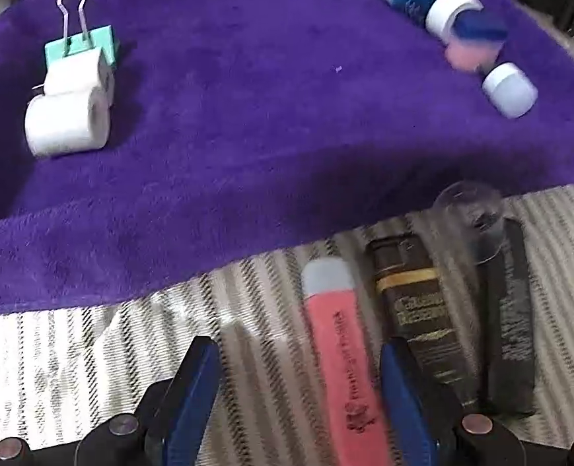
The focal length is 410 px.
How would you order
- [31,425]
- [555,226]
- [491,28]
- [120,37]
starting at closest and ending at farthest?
[31,425]
[555,226]
[491,28]
[120,37]

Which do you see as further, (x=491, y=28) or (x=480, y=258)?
(x=491, y=28)

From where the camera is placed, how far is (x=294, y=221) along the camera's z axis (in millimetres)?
137

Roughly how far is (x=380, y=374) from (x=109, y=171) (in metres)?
0.135

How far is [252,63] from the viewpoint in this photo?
7.95 inches

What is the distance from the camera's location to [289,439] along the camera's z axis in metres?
0.115

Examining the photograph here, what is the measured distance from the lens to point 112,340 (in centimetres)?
13.0

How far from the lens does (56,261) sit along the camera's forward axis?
11.8 cm

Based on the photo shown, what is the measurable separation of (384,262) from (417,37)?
0.163 metres

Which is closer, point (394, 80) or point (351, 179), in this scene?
point (351, 179)

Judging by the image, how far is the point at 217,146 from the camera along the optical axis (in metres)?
0.170

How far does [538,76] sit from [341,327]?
0.654 ft

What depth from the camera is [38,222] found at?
0.365 feet

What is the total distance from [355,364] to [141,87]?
168 millimetres

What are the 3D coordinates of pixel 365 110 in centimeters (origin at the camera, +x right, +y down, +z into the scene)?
(3.7, -5.8, 18.4)

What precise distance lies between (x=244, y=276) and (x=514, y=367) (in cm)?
10.0

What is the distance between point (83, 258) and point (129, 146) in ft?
0.228

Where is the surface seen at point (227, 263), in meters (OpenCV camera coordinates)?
(-0.021, 0.011, 0.143)

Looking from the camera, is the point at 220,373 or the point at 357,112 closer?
the point at 220,373

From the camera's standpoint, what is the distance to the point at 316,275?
0.436 feet

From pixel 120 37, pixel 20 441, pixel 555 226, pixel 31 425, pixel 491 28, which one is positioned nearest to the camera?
pixel 20 441

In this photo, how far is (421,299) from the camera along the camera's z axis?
0.130 m

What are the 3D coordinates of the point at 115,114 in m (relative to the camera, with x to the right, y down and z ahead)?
(-0.085, -0.059, 0.182)
